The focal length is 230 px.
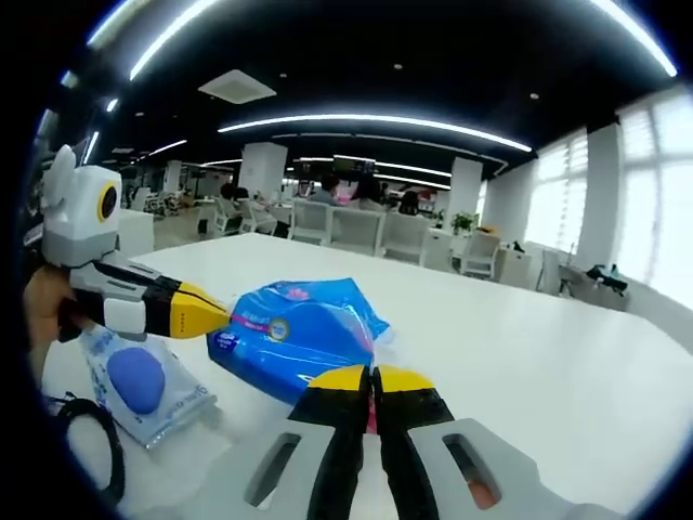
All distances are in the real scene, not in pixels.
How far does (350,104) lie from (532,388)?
4.357 meters

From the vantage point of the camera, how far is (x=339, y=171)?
128.68 inches

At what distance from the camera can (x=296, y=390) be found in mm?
111

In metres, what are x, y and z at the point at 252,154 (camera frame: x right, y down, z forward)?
(-2.666, -2.632, 4.571)

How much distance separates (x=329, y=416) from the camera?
0.067m

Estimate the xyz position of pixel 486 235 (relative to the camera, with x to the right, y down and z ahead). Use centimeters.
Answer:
(155.9, -36.2, 260.4)

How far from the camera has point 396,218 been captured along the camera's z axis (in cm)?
228.8

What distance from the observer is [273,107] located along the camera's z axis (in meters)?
3.401

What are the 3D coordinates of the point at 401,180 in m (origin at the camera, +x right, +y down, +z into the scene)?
(0.899, -2.025, 5.237)

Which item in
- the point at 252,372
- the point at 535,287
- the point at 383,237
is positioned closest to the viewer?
the point at 252,372

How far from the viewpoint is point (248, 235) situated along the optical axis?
95.8 centimetres

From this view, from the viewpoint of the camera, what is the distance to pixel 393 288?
591 millimetres

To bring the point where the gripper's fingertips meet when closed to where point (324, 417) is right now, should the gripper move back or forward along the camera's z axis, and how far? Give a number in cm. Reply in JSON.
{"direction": "back", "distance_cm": 6.1}

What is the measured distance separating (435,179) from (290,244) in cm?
524.5

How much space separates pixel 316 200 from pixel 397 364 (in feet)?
8.056

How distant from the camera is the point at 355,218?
1.909 meters

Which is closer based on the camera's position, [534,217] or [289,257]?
[289,257]

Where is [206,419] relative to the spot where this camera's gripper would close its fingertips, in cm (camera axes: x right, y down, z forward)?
(-16.2, 9.3, 1.3)

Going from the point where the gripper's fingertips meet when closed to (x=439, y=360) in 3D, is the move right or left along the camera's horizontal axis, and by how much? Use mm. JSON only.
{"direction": "right", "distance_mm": 102}

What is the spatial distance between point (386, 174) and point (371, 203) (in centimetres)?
358.7

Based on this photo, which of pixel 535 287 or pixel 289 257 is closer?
pixel 289 257

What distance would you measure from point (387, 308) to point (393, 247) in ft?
6.234

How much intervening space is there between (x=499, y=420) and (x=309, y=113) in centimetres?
478.6

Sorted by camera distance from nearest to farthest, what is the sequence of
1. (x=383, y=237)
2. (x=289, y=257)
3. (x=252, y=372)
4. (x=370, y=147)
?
1. (x=252, y=372)
2. (x=289, y=257)
3. (x=383, y=237)
4. (x=370, y=147)

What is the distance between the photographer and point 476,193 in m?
5.137

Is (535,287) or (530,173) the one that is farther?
(530,173)

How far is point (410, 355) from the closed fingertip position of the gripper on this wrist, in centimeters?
21.4
